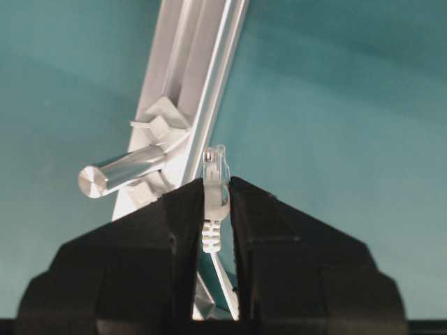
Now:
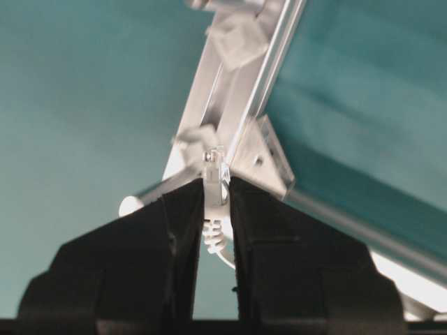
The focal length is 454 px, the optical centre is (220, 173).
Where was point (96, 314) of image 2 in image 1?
on the gripper
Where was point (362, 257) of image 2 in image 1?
on the gripper
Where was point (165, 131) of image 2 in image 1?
hidden
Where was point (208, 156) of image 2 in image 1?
moved
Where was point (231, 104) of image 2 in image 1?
hidden
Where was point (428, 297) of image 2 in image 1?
out of view
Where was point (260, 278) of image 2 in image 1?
on the gripper
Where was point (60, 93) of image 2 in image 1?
out of view
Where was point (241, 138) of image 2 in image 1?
hidden
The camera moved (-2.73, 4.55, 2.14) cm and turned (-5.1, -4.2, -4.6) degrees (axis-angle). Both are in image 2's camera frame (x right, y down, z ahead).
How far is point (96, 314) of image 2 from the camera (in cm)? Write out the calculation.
Match in image 1: it moves with the camera, so can't triangulate
Estimated depth ≈ 6.9 cm
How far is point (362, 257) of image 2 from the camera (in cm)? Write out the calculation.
Match in image 1: it moves with the camera, so can't triangulate
Estimated depth ≈ 8.4 cm
